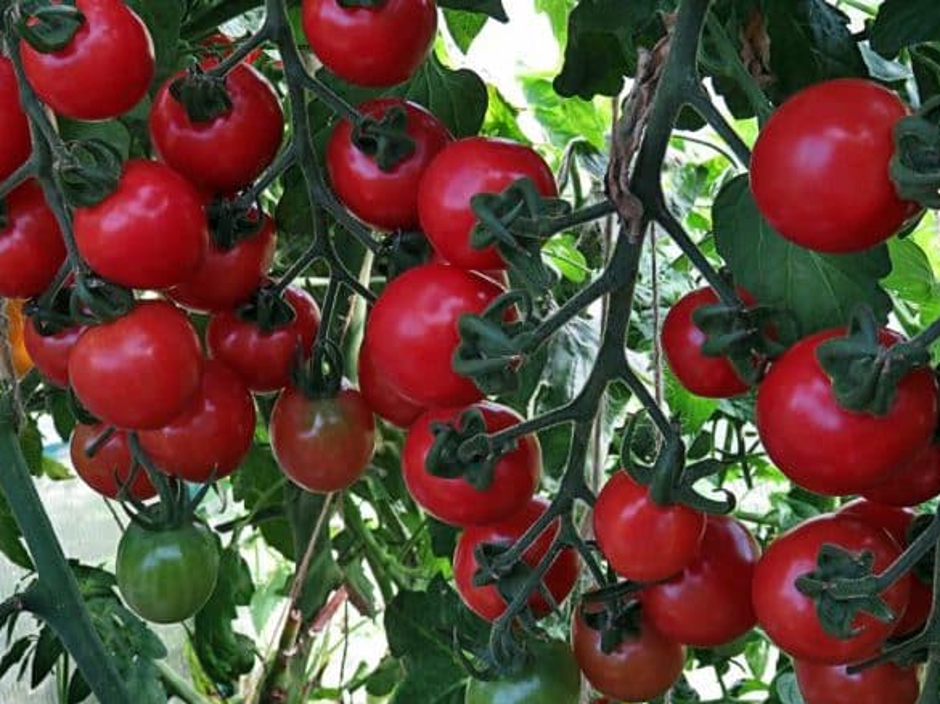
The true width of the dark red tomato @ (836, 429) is 3.6 cm.
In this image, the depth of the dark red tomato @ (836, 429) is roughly 40.4 cm.
